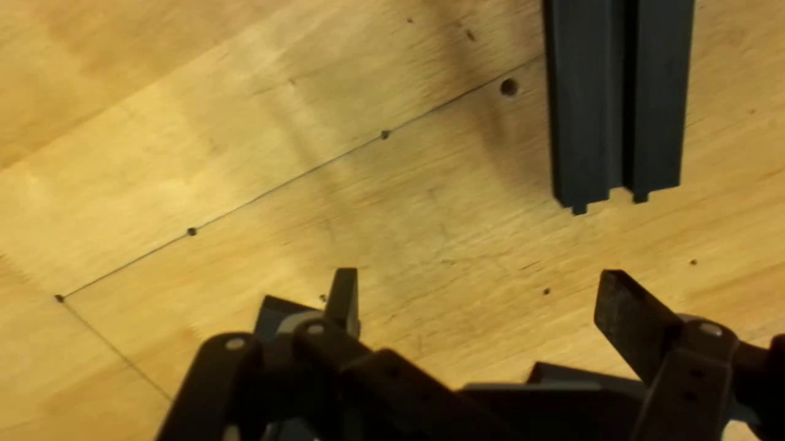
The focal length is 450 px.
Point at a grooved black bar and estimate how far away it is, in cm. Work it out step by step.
Location: (581, 23)
Edges: (549, 107), (620, 106)
Size in the image = √((620 − 549)² + (107 − 106)²) = 71 px
Actual size ≈ 3.4 cm
Depth = focal length × actual size ÷ size in the image = 450 × 3.4 ÷ 71 = 21.5 cm
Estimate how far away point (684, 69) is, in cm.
21.1
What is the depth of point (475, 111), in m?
0.24
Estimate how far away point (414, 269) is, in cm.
28.1
